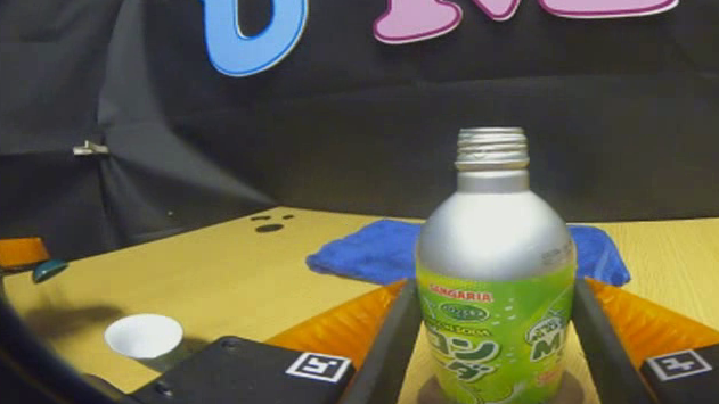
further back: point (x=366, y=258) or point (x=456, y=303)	point (x=366, y=258)
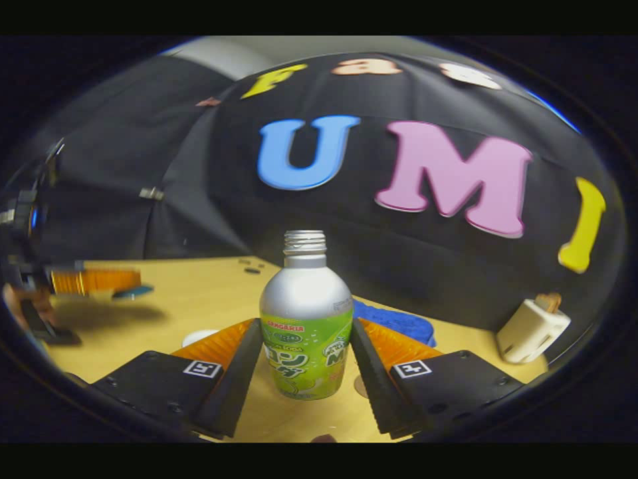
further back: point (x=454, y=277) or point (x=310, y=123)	point (x=310, y=123)
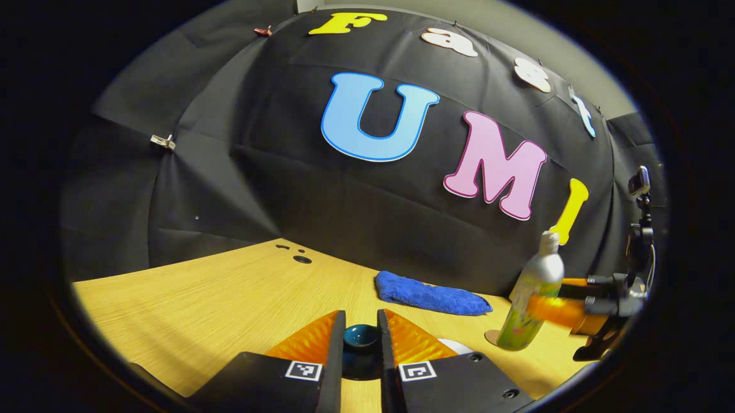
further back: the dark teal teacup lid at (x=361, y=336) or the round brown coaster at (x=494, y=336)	the round brown coaster
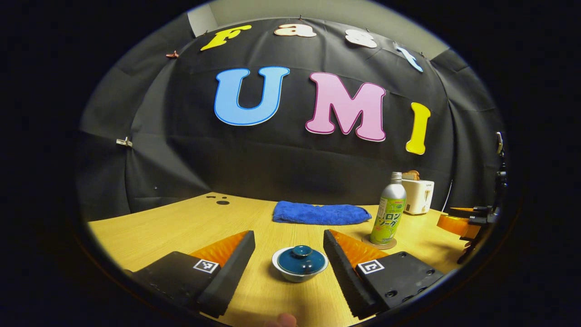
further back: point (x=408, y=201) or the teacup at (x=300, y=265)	point (x=408, y=201)
